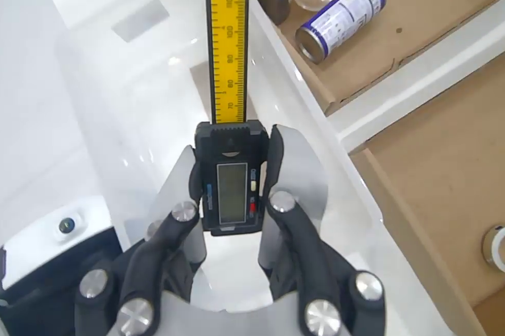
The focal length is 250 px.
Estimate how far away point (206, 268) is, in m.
0.283
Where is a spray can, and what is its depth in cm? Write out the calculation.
Location: (361, 1)
Edges: (333, 0), (358, 29)
Apparent span = sqrt((358 - 333)**2 + (29 - 0)**2) = 38 px
Physical span ~ 4.0 cm
Depth = focal length * physical span / apparent span = 250 * 4.0 / 38 = 26.3 cm
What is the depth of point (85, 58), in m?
0.267
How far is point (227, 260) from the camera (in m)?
0.281
